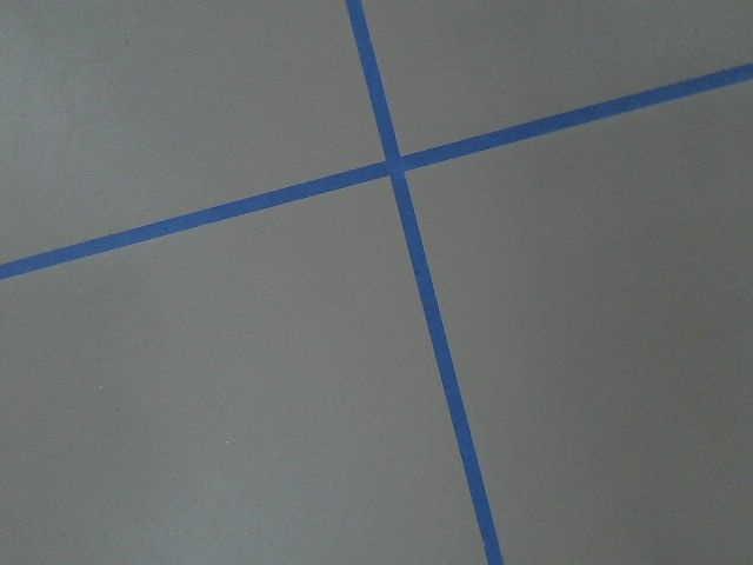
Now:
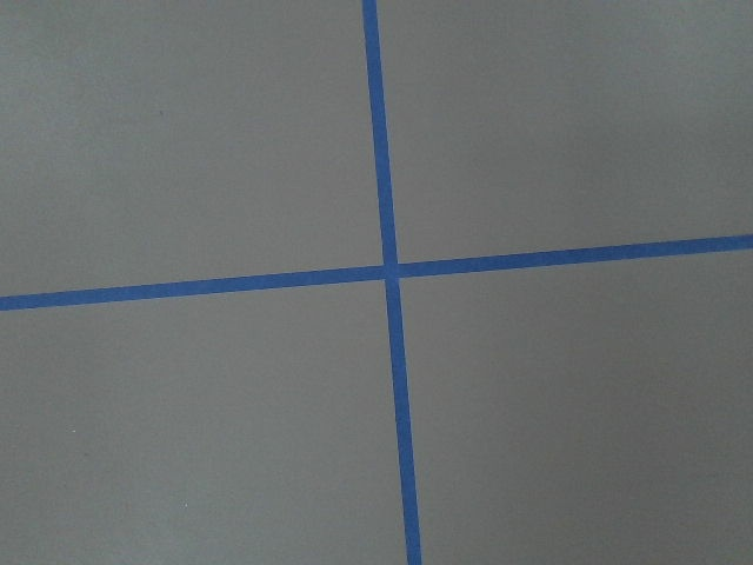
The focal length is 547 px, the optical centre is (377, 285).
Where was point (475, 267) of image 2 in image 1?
[481, 146]
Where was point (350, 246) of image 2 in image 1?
[348, 148]
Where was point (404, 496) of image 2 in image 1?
[445, 391]
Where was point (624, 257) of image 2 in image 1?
[635, 107]
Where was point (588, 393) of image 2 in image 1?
[619, 255]
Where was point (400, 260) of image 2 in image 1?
[402, 153]
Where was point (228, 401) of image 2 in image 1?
[254, 327]
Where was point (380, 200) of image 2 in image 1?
[371, 94]
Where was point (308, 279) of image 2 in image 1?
[312, 189]
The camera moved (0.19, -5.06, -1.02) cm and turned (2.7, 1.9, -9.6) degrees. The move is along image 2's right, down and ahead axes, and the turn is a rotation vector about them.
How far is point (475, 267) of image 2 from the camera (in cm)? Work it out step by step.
In image 1: (481, 146)
Lens distortion: small
Without the rotation = (481, 146) rotated by (-2.7, -1.9, 9.6) degrees = (481, 191)
Parallax in y = 191 - 267 = -76 px
Pixels from centre = 191 - 285 = -94 px
Depth = (focal length * move down - pixels from centre * move ahead) / parallax = (547 * (-5.06) - (-94) * (-1.02)) / (-76) = (-2767.82 - 95.88) / (-76) = -2863.7 / (-76) = 37.7 cm
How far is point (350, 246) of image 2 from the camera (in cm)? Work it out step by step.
In image 1: (348, 148)
Lens distortion: small
Without the rotation = (348, 148) rotated by (-2.7, -1.9, 9.6) degrees = (351, 170)
Parallax in y = 170 - 246 = -76 px
Pixels from centre = 170 - 285 = -115 px
Depth = (focal length * move down - pixels from centre * move ahead) / parallax = (547 * (-5.06) - (-115) * (-1.02)) / (-76) = (-2767.82 - 117.3) / (-76) = -2885.12 / (-76) = 38.0 cm
